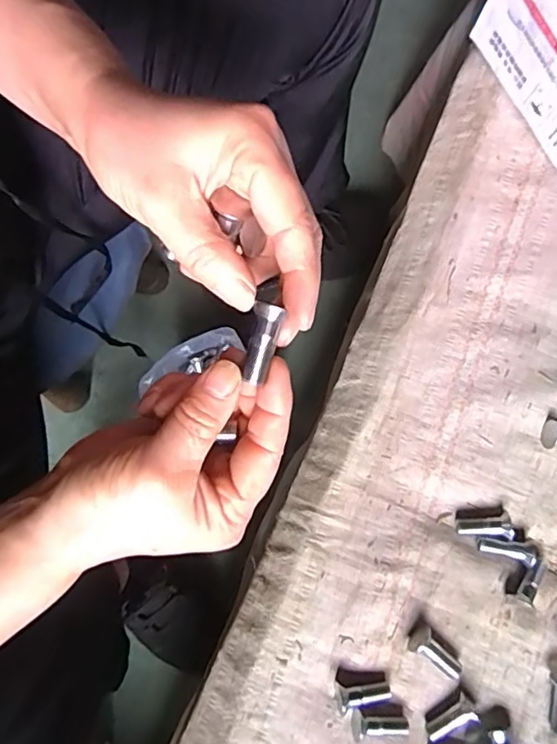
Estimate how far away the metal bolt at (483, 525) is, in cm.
38.4
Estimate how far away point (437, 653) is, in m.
0.361
